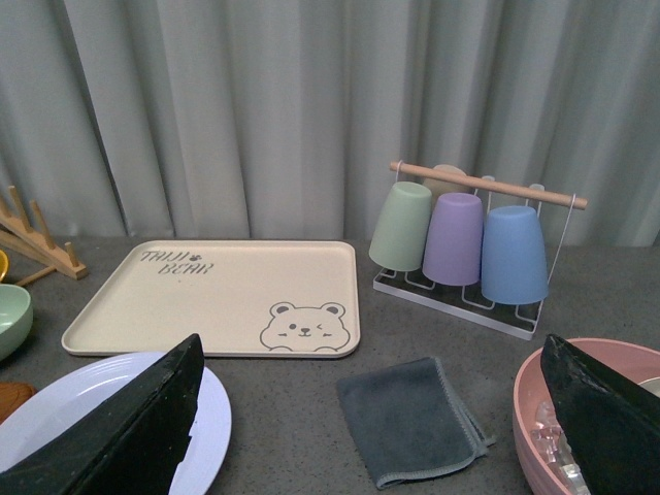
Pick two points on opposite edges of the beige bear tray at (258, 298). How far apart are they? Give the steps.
Physical size: about 38.8 cm
Edge pixels: (93, 297), (357, 300)
Size in pixels = sqrt((357 - 93)^2 + (300 - 297)^2) = 264 px
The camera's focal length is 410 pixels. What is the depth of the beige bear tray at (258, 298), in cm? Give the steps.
Distance = focal length * physical size / size in pixels = 410 * 38.8 / 264 = 60.3 cm
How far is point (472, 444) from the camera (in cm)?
39.4
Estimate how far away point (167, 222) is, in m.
0.77
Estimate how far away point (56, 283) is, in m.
0.65
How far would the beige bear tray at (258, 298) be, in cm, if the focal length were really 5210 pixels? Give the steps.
Distance = focal length * physical size / size in pixels = 5210 * 38.8 / 264 = 765.7 cm
